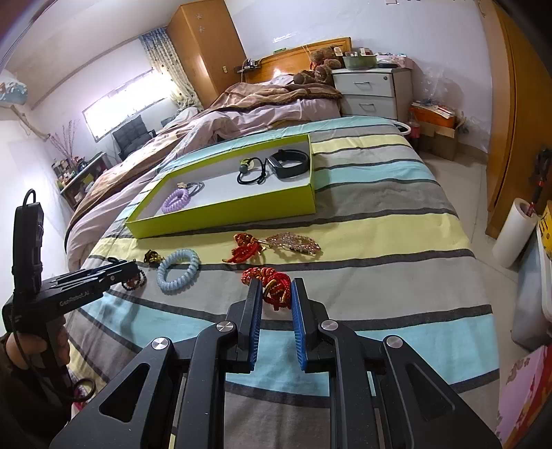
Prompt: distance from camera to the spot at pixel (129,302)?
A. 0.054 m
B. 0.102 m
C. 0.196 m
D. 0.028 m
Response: C

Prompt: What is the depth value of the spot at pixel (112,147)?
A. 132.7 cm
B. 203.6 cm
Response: B

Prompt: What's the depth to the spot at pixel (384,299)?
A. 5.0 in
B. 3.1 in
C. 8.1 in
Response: A

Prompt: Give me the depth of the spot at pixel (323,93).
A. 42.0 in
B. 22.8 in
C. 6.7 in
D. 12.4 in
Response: A

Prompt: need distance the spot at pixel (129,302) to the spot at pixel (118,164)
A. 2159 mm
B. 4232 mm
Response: A

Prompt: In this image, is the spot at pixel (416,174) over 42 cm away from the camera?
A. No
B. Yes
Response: A

